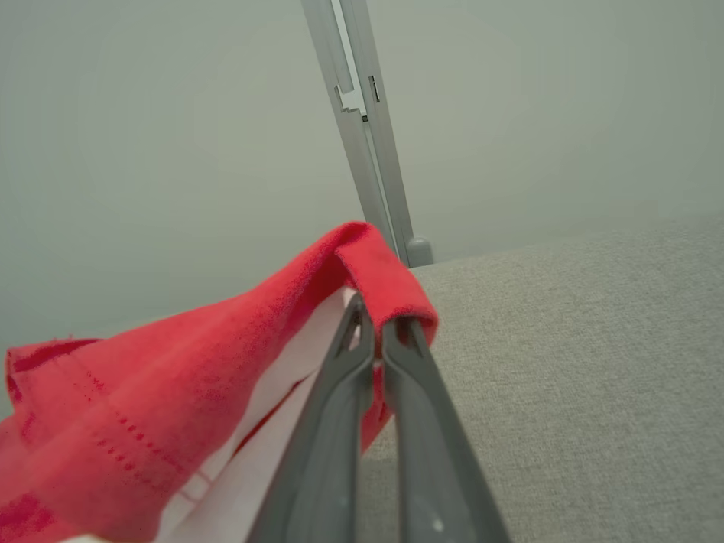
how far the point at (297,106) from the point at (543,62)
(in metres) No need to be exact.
roughly 0.33 m
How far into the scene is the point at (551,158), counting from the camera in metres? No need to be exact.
roughly 0.55 m
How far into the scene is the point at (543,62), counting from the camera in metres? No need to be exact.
roughly 0.49 m
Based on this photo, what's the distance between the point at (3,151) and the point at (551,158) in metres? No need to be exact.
roughly 0.87 m
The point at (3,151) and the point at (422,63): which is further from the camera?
the point at (3,151)
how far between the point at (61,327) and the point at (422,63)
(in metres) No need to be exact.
roughly 0.90 m
